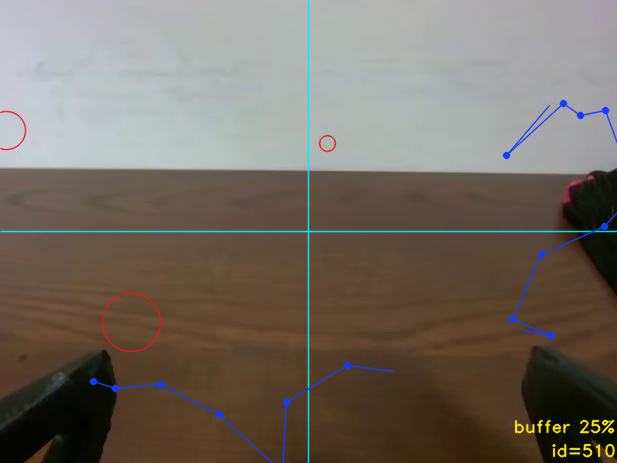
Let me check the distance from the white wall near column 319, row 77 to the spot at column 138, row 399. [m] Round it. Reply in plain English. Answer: Measured in 3D, the distance from the white wall near column 319, row 77 to the spot at column 138, row 399 is 0.42m.
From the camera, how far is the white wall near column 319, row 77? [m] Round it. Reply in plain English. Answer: The camera's distance to the white wall near column 319, row 77 comes out to 0.53m.
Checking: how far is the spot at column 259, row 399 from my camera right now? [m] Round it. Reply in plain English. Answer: Relative to the camera, the spot at column 259, row 399 sits at a depth of 0.28m.
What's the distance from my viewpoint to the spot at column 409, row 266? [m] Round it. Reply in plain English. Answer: The distance from the camera to the spot at column 409, row 266 is 0.41m.
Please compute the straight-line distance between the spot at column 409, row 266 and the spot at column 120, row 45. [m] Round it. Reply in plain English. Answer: The spot at column 120, row 45 lies at a distance from the spot at column 409, row 266 of about 0.46m.
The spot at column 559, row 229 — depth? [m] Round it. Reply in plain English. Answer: The image puts the spot at column 559, row 229 at a depth of 0.46m.
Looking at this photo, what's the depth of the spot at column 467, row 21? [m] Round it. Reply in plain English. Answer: The image puts the spot at column 467, row 21 at a depth of 0.49m.
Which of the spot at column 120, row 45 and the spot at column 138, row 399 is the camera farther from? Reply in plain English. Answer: Between the spot at column 138, row 399 and the spot at column 120, row 45, the one that lies farther from the camera is the spot at column 120, row 45.
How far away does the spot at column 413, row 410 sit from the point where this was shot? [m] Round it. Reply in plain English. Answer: In camera coordinates, the spot at column 413, row 410 has a depth of 0.27m.
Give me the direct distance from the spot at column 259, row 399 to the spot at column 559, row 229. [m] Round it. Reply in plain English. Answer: The real-world distance between the spot at column 259, row 399 and the spot at column 559, row 229 is approximately 0.38m.
